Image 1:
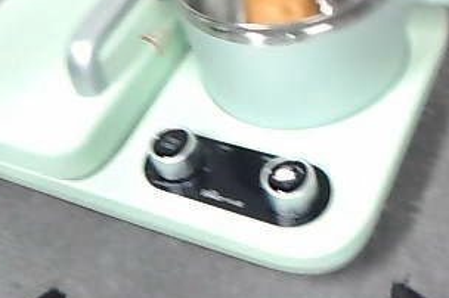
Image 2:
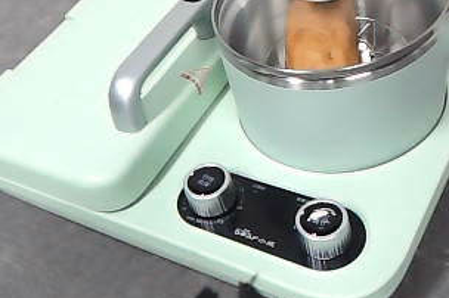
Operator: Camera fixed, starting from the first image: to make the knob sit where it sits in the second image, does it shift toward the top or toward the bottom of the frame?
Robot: Toward the bottom
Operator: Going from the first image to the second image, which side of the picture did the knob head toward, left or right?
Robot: Right
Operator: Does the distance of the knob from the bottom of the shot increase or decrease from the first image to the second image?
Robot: Decrease
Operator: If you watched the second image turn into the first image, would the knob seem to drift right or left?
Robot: Left
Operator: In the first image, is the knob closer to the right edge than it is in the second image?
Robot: No
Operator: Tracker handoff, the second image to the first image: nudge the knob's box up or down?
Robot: Up
